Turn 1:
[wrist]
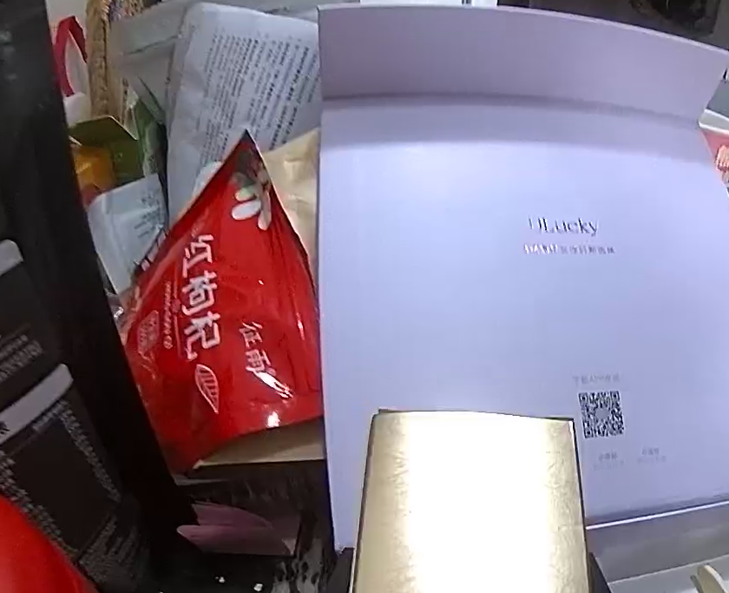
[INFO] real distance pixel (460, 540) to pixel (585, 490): 11.9cm
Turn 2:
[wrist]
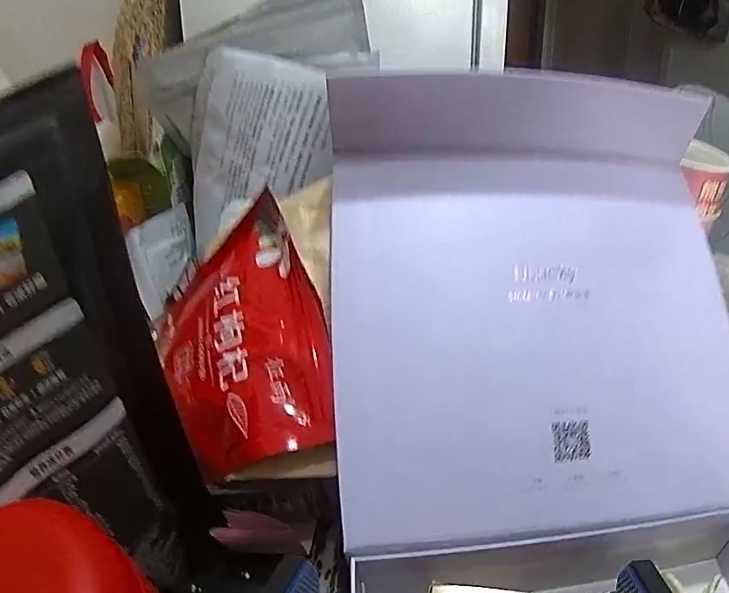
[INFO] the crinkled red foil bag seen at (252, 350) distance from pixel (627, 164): 24.9cm
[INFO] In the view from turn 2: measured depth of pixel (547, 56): 329.8cm
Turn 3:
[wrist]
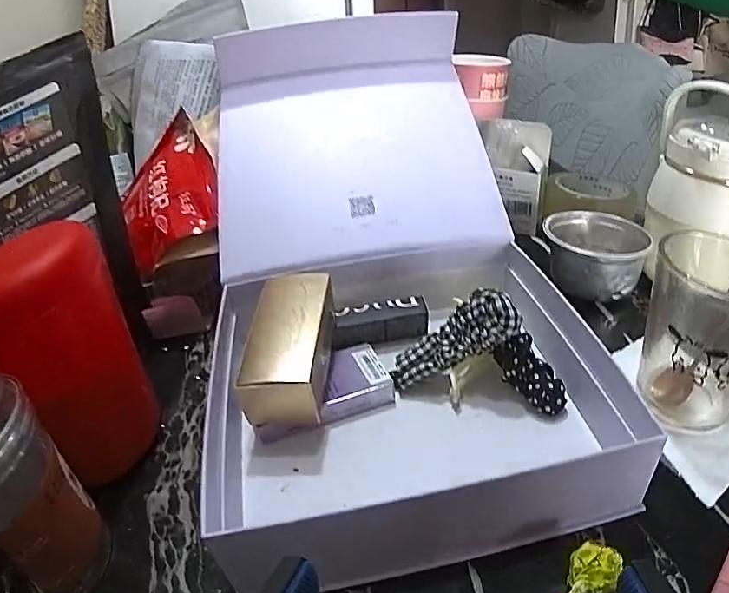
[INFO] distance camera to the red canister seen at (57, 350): 26.2cm
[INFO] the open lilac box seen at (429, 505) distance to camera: 21.1cm
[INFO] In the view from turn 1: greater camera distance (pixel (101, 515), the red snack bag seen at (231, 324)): the red snack bag seen at (231, 324)
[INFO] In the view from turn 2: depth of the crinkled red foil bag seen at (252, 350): 27.2cm
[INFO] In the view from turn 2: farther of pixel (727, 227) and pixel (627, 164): pixel (727, 227)
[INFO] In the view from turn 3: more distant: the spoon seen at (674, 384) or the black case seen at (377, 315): the black case
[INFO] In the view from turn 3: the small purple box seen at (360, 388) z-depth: 32.9cm
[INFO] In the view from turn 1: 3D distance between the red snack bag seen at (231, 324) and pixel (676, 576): 24.6cm
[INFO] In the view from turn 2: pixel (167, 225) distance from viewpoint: 42.3cm
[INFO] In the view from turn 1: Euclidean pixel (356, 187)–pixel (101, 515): 18.0cm
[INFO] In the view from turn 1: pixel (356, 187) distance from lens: 24.6cm
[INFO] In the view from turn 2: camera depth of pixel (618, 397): 24.1cm
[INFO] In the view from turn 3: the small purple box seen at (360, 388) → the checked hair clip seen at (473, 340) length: 7.6cm
